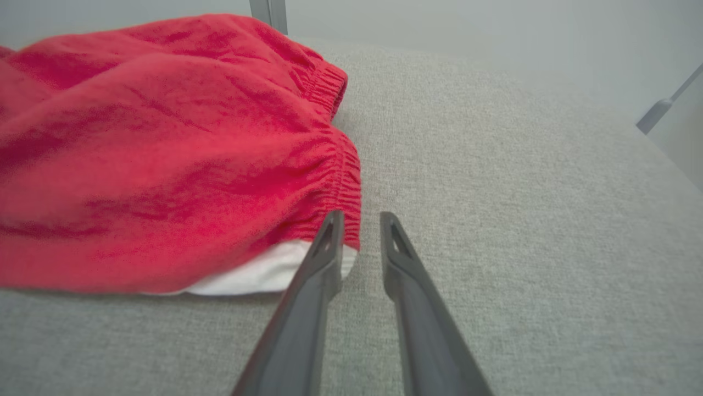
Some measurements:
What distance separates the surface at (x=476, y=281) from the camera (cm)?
13.2

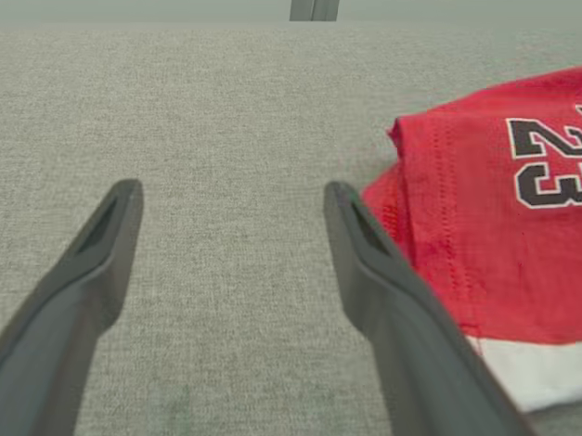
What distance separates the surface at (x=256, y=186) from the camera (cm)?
22.0

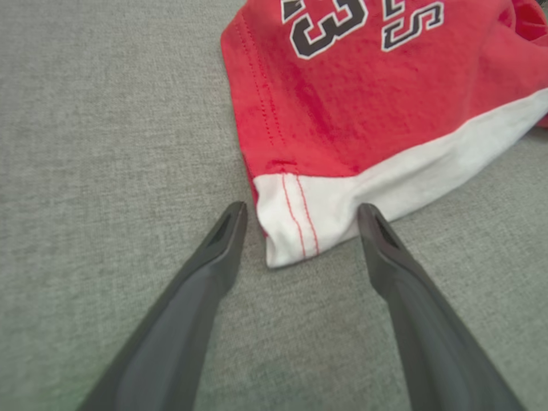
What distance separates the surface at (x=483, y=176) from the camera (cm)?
13.7

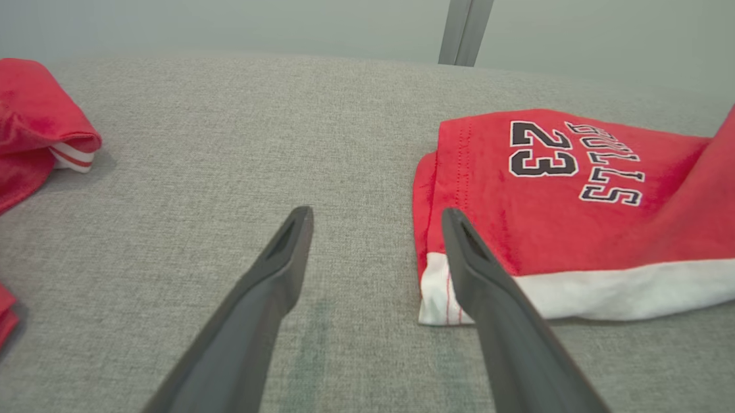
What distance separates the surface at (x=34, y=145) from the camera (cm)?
14.8

